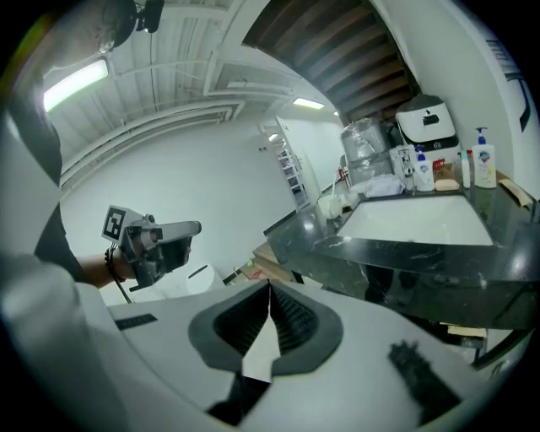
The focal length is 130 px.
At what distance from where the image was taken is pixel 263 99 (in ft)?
6.467

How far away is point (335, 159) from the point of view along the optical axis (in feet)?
12.237

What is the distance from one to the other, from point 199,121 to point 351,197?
2.394 metres

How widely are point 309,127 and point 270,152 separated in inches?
69.25

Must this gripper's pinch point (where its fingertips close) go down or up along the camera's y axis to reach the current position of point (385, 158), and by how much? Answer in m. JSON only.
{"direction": "up", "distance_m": 0.658}

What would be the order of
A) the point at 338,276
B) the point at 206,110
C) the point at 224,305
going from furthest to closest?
the point at 206,110, the point at 338,276, the point at 224,305

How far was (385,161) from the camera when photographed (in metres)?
1.029

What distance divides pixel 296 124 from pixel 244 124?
1.513 m

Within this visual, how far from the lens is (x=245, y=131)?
2185 mm

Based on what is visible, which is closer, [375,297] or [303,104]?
[375,297]

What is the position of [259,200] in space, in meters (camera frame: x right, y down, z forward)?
(-0.207, -0.264, 2.277)

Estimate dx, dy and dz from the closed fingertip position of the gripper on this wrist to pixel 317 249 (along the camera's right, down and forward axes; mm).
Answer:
(144, 48, 249)

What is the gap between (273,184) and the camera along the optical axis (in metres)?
2.465

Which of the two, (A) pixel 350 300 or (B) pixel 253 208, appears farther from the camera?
(B) pixel 253 208

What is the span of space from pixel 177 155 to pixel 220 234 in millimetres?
1378

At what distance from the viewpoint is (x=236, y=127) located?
6.838ft

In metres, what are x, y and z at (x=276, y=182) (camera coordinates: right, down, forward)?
(0.108, -0.648, 2.502)

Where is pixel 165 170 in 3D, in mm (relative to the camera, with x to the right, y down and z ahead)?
(-1510, -635, 1474)

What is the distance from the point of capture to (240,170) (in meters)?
2.098

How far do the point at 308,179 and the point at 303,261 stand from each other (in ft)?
8.230

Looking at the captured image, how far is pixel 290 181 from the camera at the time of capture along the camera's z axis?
317.6 centimetres

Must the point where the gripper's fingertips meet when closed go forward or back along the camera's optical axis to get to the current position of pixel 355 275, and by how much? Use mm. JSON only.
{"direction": "forward", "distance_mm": 148}

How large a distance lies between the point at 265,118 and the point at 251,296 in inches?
127.11

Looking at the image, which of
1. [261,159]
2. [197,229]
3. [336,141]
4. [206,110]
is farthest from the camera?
[336,141]

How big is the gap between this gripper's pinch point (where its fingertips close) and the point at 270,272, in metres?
1.669

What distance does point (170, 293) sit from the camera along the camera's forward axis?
1364mm

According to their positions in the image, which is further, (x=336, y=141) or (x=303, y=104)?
(x=336, y=141)
